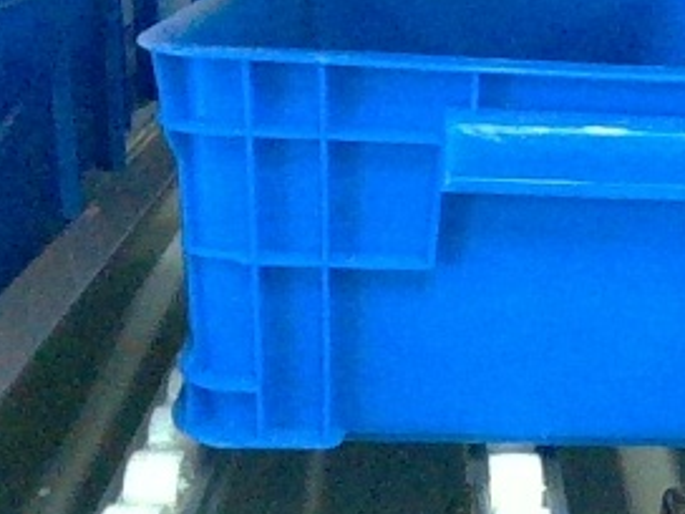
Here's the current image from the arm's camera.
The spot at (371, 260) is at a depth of 38.0 centimetres.
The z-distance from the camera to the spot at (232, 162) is 37.0 centimetres.
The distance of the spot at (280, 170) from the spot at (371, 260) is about 4.7 centimetres.
